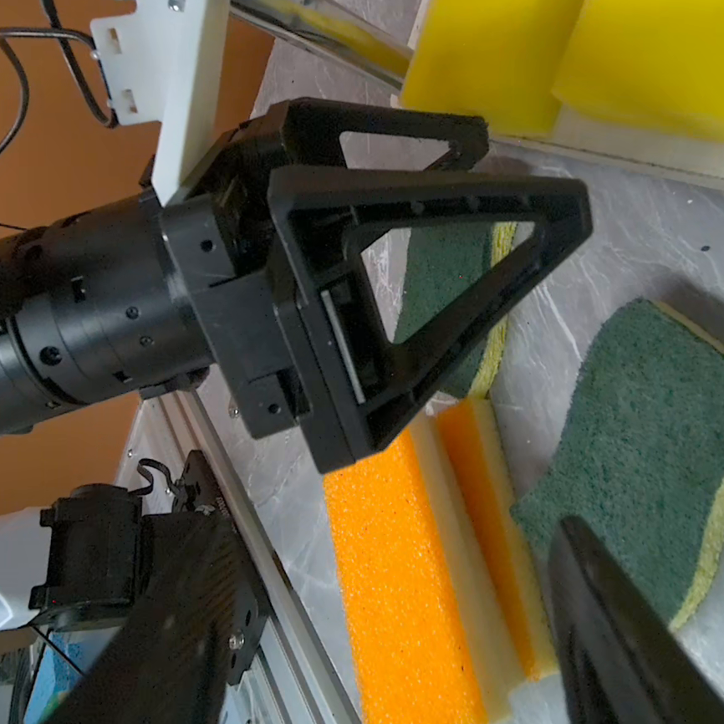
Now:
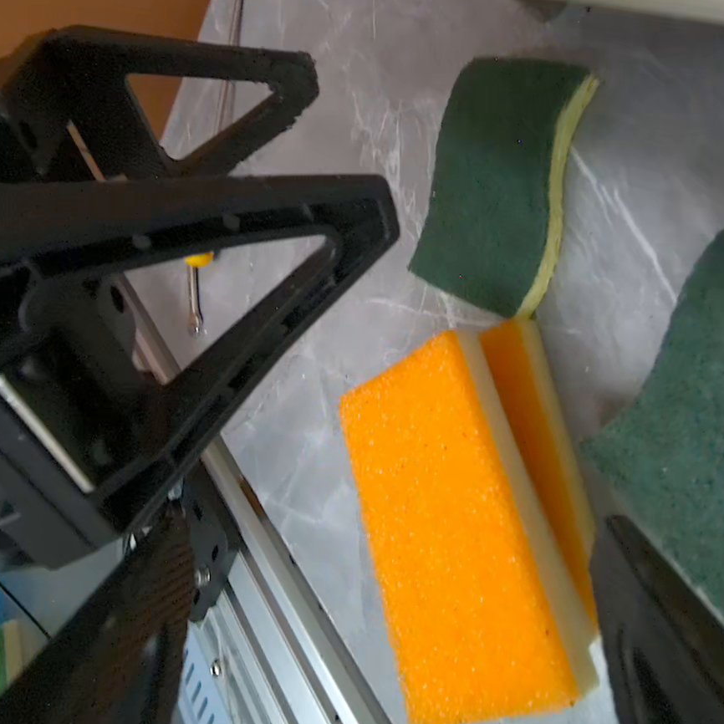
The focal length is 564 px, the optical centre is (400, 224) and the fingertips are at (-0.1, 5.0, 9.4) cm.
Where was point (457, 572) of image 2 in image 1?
[402, 618]
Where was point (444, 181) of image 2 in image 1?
[412, 282]
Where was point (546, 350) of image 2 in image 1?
[497, 426]
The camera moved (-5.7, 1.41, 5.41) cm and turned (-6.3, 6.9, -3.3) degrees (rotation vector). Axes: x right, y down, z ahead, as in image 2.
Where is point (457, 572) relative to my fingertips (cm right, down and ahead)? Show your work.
Same point in image 1: (402, 618)
Lens distortion: small
Without the rotation = (402, 618) rotated by (6.3, -6.9, 3.3) degrees = (316, 533)
Shift in x = 316 - 457 = -141 px
Pixels from centre = 316 - 400 = -84 px
Depth = (focal length * move right - pixels from centre * move ahead) / shift = (564 * (-5.7) - (-84) * 5.41) / (-141) = (-3214.8 - (-454.44)) / (-141) = -2760.36 / (-141) = 19.6 cm
Right of the camera ~ 2.0 cm
Down from the camera ~ 11.3 cm
From the fingertips = (right, down, depth) - fingertips = (2.0, 11.3, 19.6) - (-0.1, 5.0, 9.4) = (2.1, 6.3, 10.2) cm
If I closed now, would that point be between the fingertips? no
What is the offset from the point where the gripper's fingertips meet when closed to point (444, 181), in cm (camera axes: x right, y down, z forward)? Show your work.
Same point in image 1: (412, 282)
Lens distortion: small
Without the rotation = (412, 282) rotated by (6.3, -6.9, 3.3) degrees = (342, 219)
Shift in x = 342 - 444 = -102 px
Pixels from centre = 342 - 400 = -58 px
Depth = (focal length * move right - pixels from centre * move ahead) / shift = (564 * (-5.7) - (-58) * 5.41) / (-102) = (-3214.8 - (-313.78)) / (-102) = -2901.02 / (-102) = 28.4 cm
Right of the camera ~ 2.2 cm
Down from the camera ~ -2.0 cm
From the fingertips = (right, down, depth) - fingertips = (2.2, -2.0, 28.4) - (-0.1, 5.0, 9.4) = (2.3, -7.0, 19.0) cm
If I closed now, would that point be between the fingertips? no
